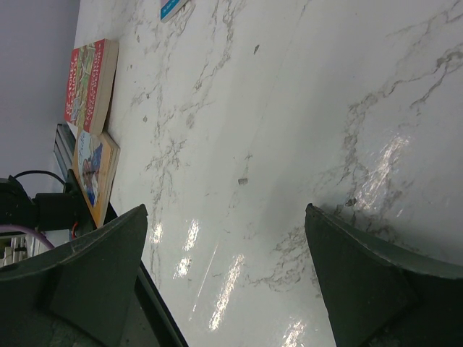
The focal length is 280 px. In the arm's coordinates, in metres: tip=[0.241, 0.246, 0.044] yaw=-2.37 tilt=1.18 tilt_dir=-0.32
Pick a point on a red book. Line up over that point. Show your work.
Red book: at (94, 61)
Where the gripper would land: (272, 211)
Offset right in the image ≈ -0.307 m
Offset up in the image ≈ 0.212 m
Image right, in the arm's axes = (cos(yaw), sin(yaw)) = (cos(-2.37), sin(-2.37)) = (-0.717, -0.697)
Image up, in the arm's axes = (-sin(yaw), cos(yaw)) = (0.697, -0.717)
Move = offset right × image right + offset up × image up = -0.307 × (-0.717, -0.697) + 0.212 × (0.697, -0.717) = (0.368, 0.062) m
Target = tip + move = (0.241, 0.246) + (0.368, 0.062) = (0.609, 0.308) m
Distance to move = √(0.368² + 0.062²) = 0.373 m
Lined up already (within 0.02 m)? 0.373 ≥ 0.02, so no
